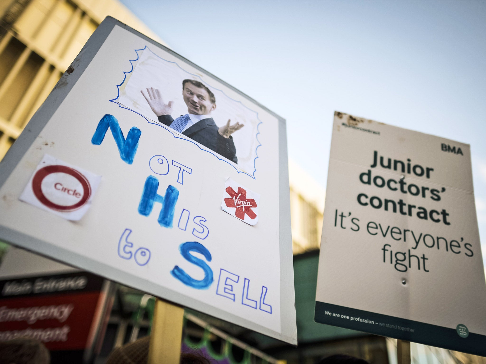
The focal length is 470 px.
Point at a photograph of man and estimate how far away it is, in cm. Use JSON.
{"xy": [196, 117], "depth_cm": 119.5}
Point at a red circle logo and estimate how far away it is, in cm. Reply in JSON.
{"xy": [61, 170], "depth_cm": 88.0}
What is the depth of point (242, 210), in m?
1.117
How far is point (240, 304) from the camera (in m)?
0.970
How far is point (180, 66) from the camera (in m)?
1.296
